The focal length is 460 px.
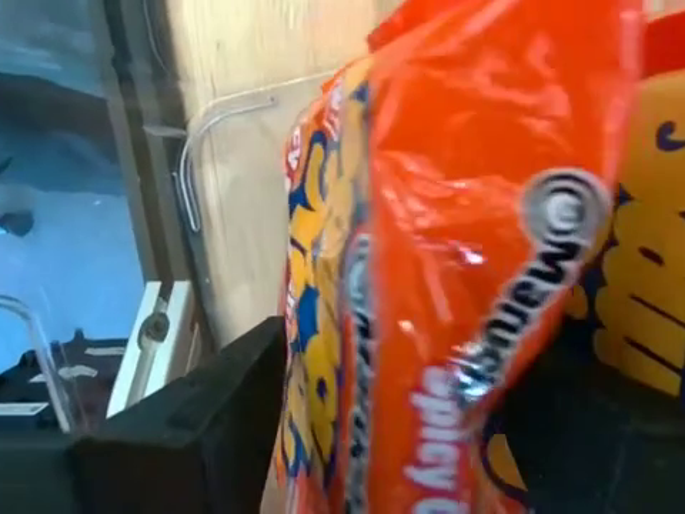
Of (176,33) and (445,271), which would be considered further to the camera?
(176,33)

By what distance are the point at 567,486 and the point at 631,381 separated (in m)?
0.022

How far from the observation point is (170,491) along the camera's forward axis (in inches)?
1.81

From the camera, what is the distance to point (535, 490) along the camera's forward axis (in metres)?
0.084

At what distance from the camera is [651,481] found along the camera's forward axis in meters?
0.058

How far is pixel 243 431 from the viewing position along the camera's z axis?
0.068 meters

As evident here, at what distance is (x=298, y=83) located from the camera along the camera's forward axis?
0.148 meters

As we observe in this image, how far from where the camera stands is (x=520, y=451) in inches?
3.47

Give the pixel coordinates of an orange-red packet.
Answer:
(461,286)

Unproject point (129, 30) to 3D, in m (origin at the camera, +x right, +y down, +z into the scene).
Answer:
(-0.070, -0.074, 0.151)

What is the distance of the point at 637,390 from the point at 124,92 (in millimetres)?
163

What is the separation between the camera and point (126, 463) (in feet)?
0.126

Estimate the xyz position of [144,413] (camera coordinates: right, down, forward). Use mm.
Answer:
(-26, 21, 61)

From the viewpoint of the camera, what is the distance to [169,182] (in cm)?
15.8

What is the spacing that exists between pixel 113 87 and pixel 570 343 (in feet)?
0.509

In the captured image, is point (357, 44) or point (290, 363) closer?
point (290, 363)

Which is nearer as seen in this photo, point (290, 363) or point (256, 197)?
point (290, 363)

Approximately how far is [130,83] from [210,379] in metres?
0.124
